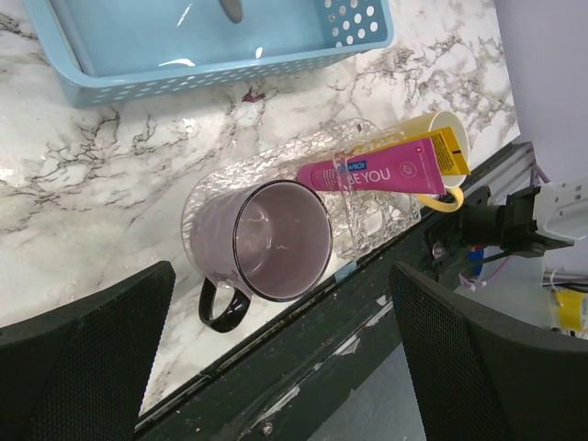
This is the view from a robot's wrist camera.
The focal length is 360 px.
Q: In a mirror-image copy of the picture, is the purple mug farther right than the pink tube?
a) yes
b) no
A: a)
Q: Scanning the image column by column from left to right, which do you reach first, the pink tube or the purple mug?
a) the pink tube
b) the purple mug
A: b)
